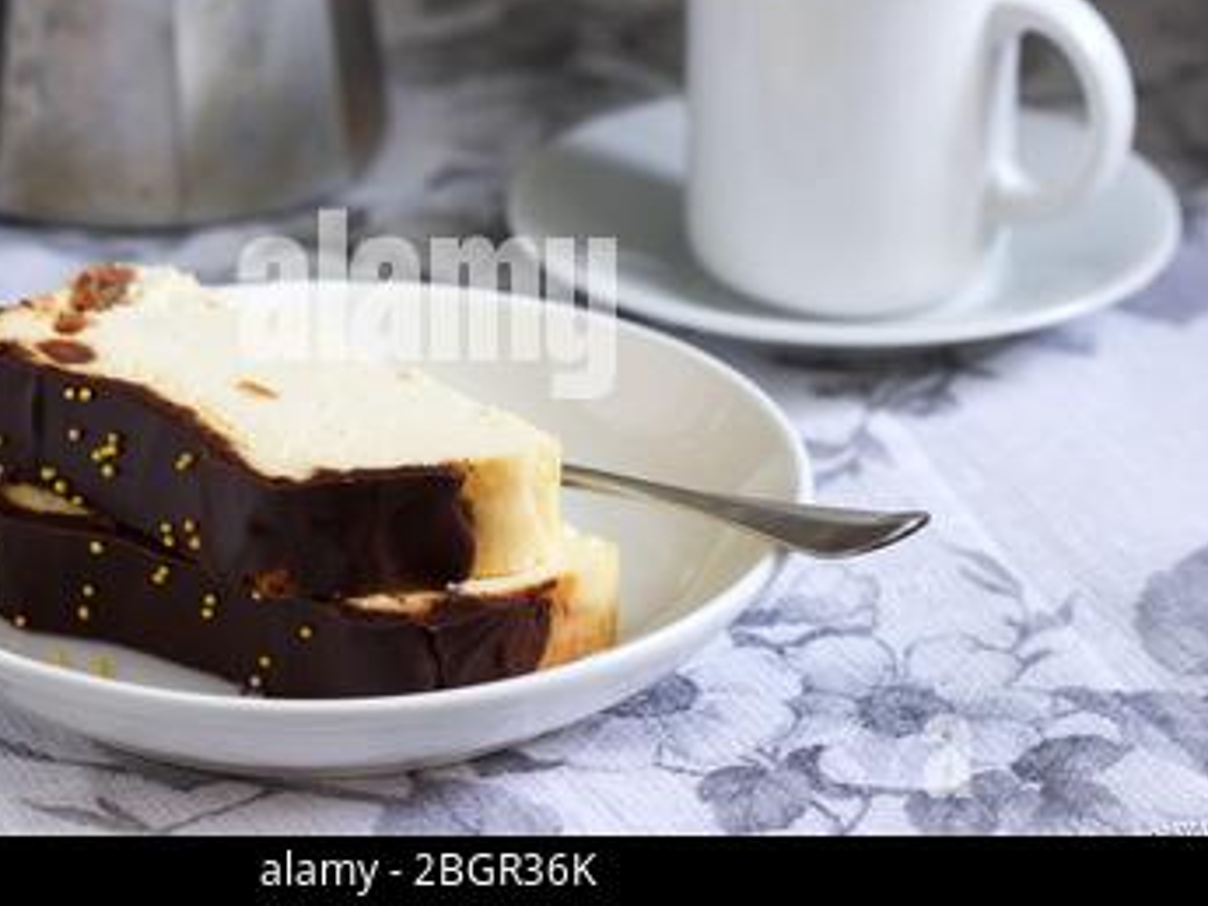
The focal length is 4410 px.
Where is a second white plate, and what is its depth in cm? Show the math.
Location: (684, 295)
Edge pixels: (509, 211), (1160, 267)
Apparent size = sqrt((1160 - 509)**2 + (267 - 211)**2) = 653 px
Real size ~ 14.6 cm
Depth = focal length * real size / apparent size = 4410 * 14.6 / 653 = 98.6 cm
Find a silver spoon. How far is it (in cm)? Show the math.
Location: (768, 515)
Edge pixels: (565, 477), (919, 529)
Apparent size = sqrt((919 - 565)**2 + (529 - 477)**2) = 358 px
Real size ~ 6.7 cm
Depth = focal length * real size / apparent size = 4410 * 6.7 / 358 = 82.5 cm
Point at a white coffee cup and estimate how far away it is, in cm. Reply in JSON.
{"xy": [873, 92], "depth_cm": 92.9}
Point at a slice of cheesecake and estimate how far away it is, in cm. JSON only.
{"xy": [288, 631], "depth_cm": 79.6}
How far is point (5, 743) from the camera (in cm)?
81.3
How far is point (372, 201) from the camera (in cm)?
102.6
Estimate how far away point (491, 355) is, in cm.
90.0
